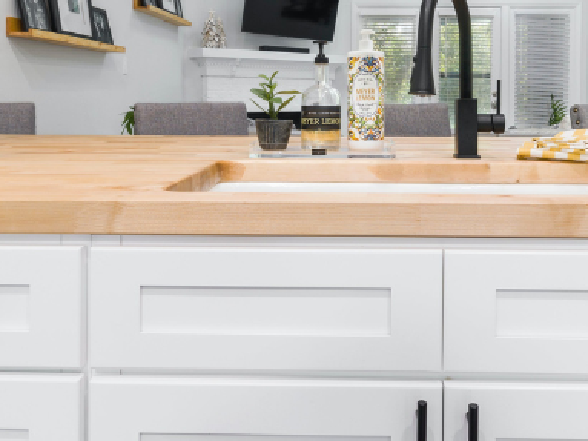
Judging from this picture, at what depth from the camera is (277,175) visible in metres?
1.25

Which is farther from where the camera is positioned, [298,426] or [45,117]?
[45,117]

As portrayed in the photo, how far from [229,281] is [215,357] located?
0.08 m

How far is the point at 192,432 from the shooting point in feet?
2.49

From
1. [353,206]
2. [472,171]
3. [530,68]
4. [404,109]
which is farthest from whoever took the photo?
[530,68]

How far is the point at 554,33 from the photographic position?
24.0 ft

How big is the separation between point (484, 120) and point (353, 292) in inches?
39.7

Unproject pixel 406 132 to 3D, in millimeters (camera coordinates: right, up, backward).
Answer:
(417, 323, -2693)

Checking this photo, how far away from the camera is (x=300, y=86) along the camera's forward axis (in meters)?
6.68

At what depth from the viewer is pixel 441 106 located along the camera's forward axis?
108 inches

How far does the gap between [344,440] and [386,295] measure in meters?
0.15

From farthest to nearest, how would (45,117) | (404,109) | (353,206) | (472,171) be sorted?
(45,117) > (404,109) > (472,171) > (353,206)

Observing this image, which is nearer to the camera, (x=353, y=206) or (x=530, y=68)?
(x=353, y=206)

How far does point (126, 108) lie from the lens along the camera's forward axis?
189 inches

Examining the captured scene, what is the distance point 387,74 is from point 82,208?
7137mm

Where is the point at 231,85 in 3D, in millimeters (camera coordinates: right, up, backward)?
(-504, 1118, -6118)

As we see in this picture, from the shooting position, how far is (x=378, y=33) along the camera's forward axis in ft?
24.0

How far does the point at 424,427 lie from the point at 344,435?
0.08 m

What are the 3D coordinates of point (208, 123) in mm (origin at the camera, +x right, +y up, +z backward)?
(-302, 350, -2681)

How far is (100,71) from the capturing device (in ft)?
14.3

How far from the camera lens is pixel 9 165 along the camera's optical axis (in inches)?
43.4

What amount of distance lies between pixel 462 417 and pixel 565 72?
7.29 metres

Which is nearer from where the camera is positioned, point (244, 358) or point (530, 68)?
point (244, 358)
